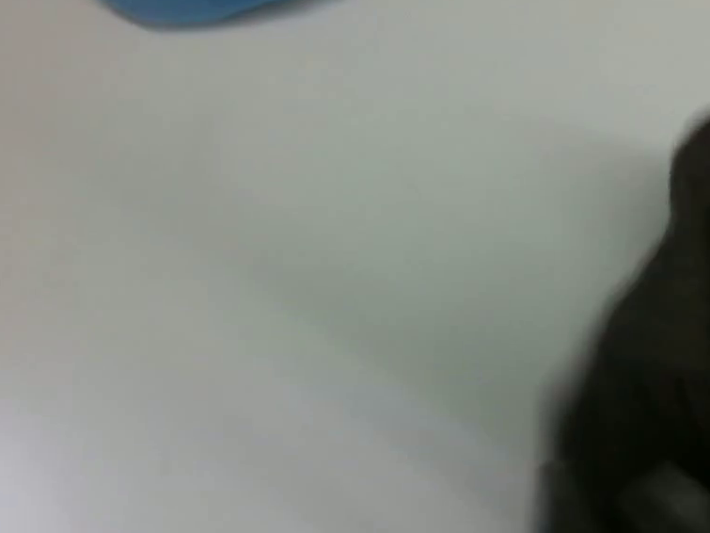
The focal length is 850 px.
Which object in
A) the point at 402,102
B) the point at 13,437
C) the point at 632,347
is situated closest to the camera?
the point at 632,347

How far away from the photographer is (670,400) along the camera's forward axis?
0.784ft

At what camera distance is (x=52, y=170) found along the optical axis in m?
0.465

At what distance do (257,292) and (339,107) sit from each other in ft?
0.272

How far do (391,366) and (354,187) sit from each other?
72 mm

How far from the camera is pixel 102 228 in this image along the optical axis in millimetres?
430

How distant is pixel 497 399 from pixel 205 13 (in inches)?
8.94

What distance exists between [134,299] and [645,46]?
0.255 m

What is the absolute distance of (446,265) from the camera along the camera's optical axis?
0.302m

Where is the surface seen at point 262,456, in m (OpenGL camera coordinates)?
(-0.037, -0.077, -0.344)

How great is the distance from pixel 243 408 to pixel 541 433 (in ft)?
0.449

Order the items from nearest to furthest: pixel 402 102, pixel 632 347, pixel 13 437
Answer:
1. pixel 632 347
2. pixel 402 102
3. pixel 13 437

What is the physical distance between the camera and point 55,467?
0.431 m

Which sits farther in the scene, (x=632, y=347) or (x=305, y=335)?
(x=305, y=335)

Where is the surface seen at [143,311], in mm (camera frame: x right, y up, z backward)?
(-98, -21, -403)

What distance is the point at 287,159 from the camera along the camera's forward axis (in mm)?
358

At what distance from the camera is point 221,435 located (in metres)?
0.360

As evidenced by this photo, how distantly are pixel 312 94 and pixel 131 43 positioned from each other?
0.425 ft

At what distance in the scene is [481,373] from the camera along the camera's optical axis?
286 mm

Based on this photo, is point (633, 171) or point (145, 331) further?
point (145, 331)

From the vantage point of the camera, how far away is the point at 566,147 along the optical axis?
279 millimetres

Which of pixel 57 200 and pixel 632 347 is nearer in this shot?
pixel 632 347

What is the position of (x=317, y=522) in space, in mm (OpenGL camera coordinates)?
(-14, -97, -322)
